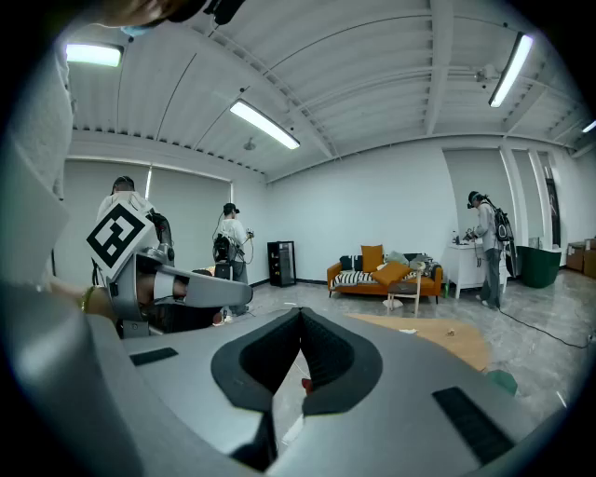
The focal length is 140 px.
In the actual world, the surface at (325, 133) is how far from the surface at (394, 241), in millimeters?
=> 2312 millimeters
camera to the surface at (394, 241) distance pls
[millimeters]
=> 2248 millimeters
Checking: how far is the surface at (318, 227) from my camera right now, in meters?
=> 3.019 meters
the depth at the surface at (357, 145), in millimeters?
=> 2365 millimeters
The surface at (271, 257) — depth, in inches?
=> 128.5 inches
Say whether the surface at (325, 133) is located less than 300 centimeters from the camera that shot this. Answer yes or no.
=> Yes
